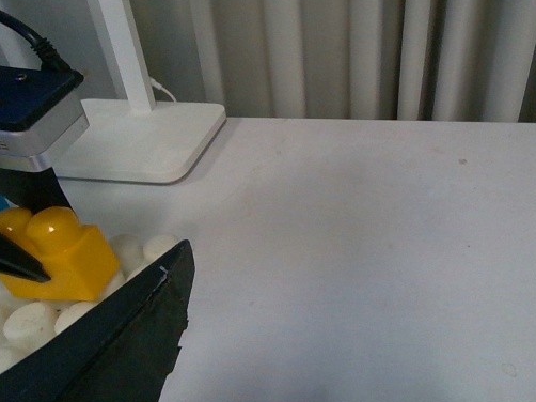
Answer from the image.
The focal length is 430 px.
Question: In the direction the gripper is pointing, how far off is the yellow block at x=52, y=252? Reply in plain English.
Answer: Looking down the gripper's axis, the fingertips are behind the yellow block at x=52, y=252 by 10.2 cm.

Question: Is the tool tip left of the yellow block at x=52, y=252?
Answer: no

